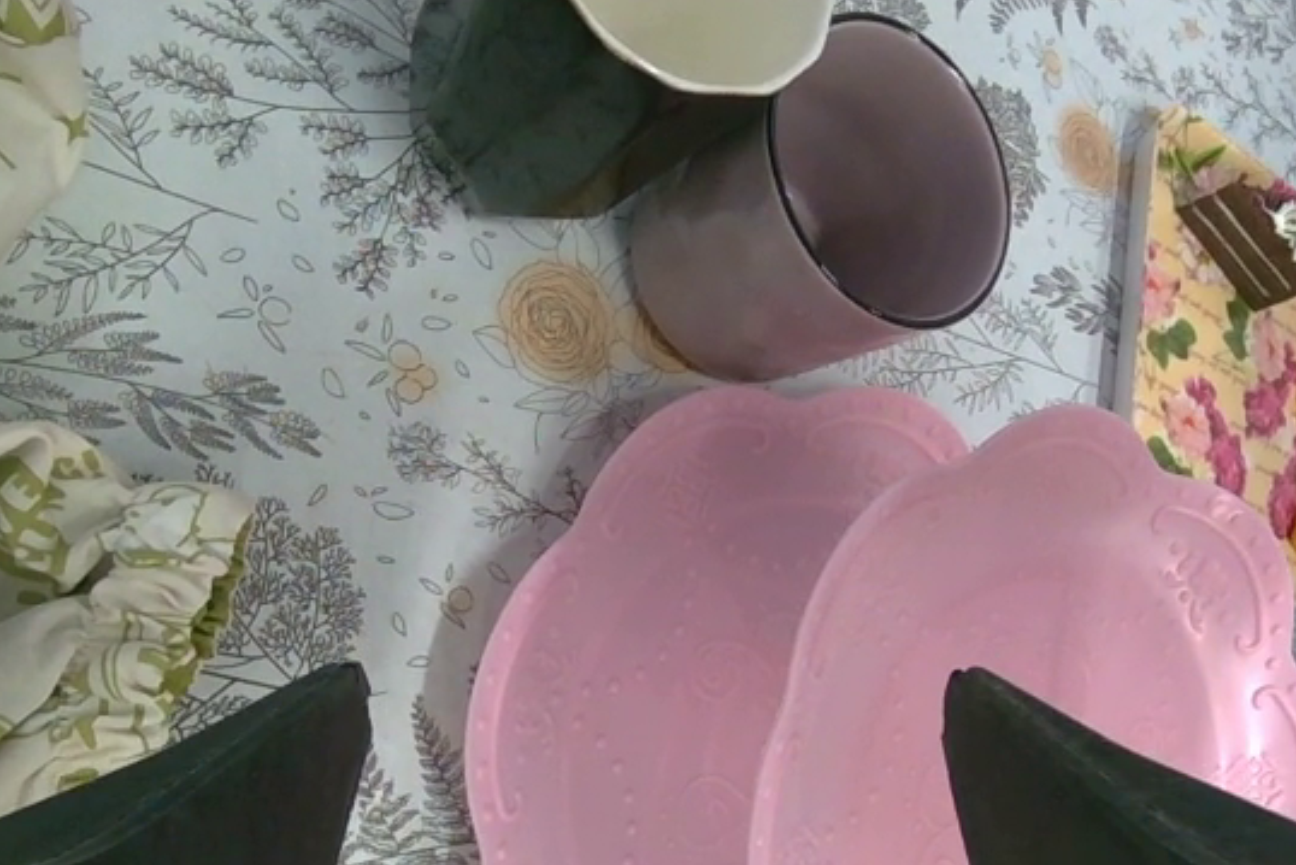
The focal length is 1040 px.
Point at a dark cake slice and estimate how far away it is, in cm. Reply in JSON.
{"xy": [1232, 222], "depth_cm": 48.2}
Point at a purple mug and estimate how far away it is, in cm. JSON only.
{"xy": [827, 174], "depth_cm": 34.6}
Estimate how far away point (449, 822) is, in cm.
29.2
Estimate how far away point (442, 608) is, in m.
0.296
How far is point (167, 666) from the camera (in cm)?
23.1
